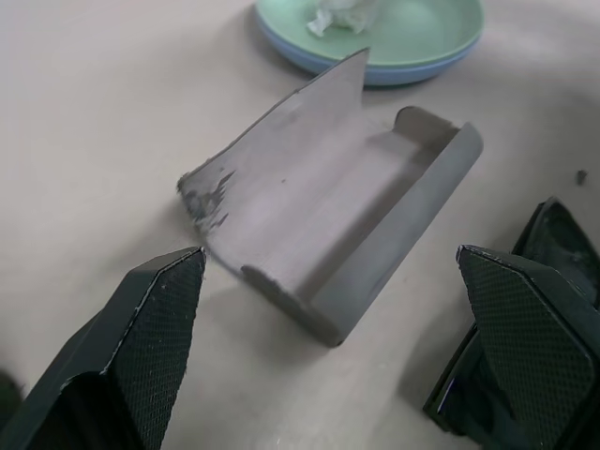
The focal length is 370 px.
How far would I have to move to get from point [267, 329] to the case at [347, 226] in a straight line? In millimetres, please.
73 mm
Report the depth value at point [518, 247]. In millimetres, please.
197 mm
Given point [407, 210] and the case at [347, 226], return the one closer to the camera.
point [407, 210]
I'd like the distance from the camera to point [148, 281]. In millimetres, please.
73 mm
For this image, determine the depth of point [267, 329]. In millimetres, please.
177 mm
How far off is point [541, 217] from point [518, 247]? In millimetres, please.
21 mm
